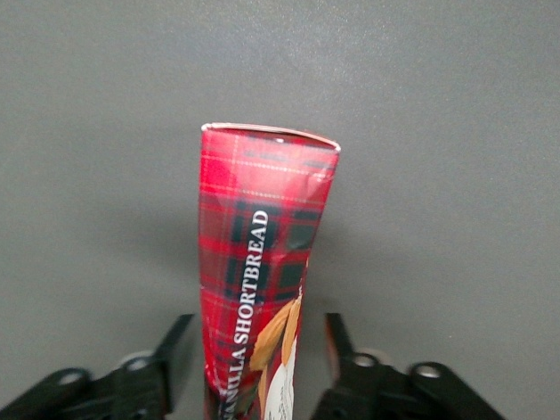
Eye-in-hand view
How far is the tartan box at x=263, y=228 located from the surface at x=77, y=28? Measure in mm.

174mm

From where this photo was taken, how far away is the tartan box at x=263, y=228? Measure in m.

0.106m

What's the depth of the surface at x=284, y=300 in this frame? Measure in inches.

4.5in

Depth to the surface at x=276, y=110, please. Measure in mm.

199mm

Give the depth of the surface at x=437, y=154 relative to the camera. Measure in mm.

202mm

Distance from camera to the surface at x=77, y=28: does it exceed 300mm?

no

